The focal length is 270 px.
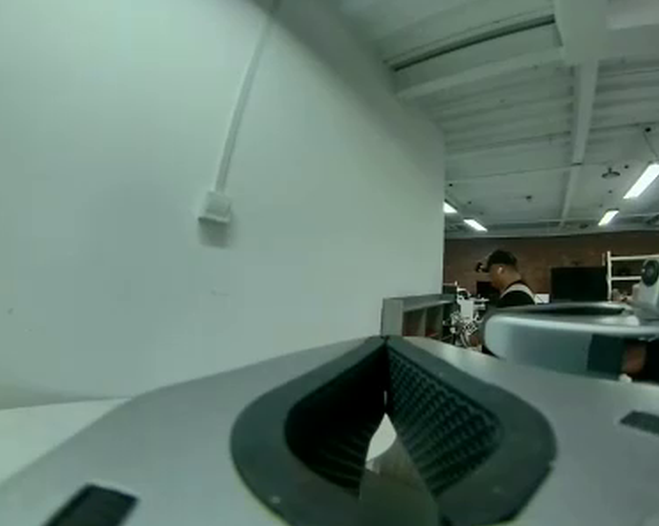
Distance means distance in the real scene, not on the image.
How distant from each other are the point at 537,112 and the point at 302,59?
2123mm

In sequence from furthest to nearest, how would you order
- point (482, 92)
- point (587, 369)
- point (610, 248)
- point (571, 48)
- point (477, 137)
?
point (610, 248), point (477, 137), point (482, 92), point (571, 48), point (587, 369)

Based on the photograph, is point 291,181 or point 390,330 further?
point 390,330

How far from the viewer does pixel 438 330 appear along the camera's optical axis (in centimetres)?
194.6

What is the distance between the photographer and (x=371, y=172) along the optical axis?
57.81 inches

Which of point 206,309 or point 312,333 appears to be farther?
point 312,333

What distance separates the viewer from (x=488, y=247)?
496.0 cm

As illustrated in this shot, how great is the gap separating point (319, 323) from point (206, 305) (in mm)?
527

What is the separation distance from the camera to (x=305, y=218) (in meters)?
1.155

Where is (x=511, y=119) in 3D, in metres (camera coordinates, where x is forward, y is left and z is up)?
(1.879, -1.669, 1.305)

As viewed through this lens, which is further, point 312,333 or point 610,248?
point 610,248

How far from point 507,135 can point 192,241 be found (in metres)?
2.876

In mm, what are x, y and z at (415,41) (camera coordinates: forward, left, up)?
(1269, -496, 1395)

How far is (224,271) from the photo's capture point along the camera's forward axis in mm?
917

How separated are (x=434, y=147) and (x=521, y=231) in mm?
3644

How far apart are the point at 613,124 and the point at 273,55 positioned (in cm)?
300.6

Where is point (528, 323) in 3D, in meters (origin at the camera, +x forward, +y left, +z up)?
(0.124, -0.107, -0.038)

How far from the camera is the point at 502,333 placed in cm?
13.6

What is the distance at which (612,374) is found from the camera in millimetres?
83

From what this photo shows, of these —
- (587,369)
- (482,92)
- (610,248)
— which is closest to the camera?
(587,369)

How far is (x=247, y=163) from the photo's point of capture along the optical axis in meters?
0.933

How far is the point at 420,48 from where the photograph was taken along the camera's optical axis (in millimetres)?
1318

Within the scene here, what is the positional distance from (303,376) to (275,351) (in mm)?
1069
